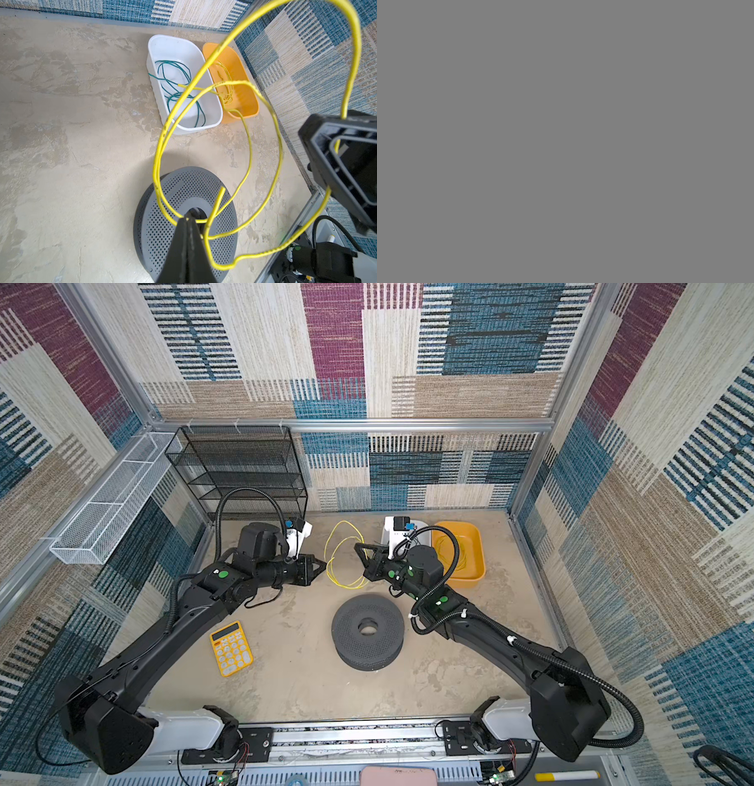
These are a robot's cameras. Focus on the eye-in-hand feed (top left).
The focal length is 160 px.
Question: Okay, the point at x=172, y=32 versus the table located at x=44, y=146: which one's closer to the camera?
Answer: the table located at x=44, y=146

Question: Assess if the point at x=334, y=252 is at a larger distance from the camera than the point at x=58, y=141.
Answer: yes

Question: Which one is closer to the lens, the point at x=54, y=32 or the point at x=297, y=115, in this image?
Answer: the point at x=54, y=32

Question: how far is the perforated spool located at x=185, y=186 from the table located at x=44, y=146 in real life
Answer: 25.7 cm

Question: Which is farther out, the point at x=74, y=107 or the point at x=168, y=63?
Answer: the point at x=168, y=63

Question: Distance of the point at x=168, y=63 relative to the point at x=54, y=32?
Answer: 26.0 cm

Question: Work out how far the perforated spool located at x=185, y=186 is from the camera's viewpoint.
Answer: 30.5 cm

